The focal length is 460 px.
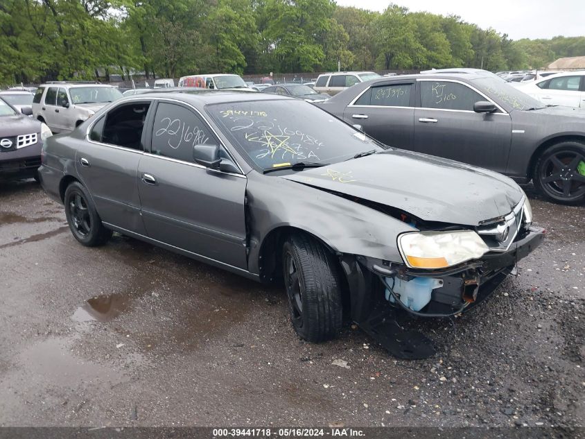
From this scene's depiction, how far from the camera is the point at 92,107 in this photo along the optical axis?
1228cm

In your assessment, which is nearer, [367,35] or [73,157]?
[73,157]

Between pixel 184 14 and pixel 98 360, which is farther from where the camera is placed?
pixel 184 14

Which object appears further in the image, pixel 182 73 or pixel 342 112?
pixel 182 73

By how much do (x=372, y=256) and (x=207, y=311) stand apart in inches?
62.6

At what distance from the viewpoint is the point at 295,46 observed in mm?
61408

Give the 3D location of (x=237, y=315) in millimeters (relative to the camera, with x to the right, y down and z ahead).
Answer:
(-430, 746, 3625)

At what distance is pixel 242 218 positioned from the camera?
11.1 feet

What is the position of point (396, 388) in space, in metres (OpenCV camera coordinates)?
(0.60, 0.98, 2.71)

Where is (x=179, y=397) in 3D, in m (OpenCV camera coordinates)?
(-0.66, 1.05, 2.73)

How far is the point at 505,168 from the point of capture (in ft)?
20.2

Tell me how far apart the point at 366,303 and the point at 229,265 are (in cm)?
124

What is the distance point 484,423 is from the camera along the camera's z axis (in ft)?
7.85

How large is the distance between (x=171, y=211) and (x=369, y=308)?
1.91 metres

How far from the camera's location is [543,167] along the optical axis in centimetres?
597

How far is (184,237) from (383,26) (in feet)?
246

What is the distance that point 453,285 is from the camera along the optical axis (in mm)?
2698

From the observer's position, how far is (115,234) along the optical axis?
5561mm

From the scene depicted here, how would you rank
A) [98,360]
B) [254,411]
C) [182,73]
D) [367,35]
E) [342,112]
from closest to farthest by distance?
[254,411]
[98,360]
[342,112]
[182,73]
[367,35]

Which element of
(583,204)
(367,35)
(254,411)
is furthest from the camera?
(367,35)

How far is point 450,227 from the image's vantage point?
9.19ft

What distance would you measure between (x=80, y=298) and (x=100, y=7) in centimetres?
4335

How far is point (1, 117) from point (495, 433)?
878cm
